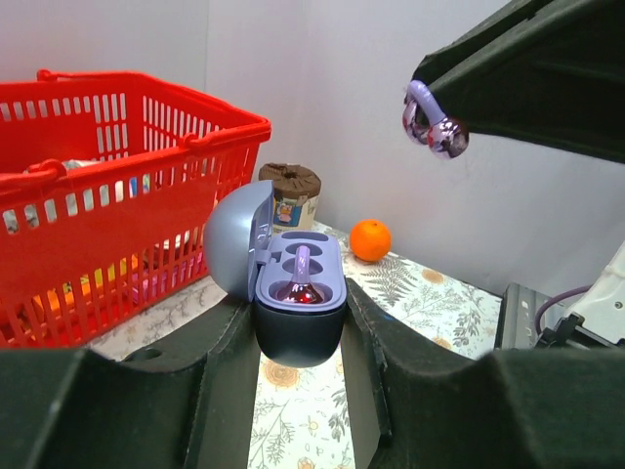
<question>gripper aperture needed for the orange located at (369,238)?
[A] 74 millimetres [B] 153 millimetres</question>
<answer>[A] 74 millimetres</answer>
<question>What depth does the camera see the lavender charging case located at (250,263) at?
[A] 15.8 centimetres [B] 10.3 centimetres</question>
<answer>[B] 10.3 centimetres</answer>
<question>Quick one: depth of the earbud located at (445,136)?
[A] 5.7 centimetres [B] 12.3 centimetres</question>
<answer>[B] 12.3 centimetres</answer>
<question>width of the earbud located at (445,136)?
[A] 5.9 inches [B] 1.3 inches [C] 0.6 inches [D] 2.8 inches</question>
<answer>[C] 0.6 inches</answer>
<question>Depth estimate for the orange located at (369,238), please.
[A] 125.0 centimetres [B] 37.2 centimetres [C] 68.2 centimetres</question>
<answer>[C] 68.2 centimetres</answer>
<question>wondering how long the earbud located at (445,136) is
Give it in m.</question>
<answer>0.027 metres.</answer>
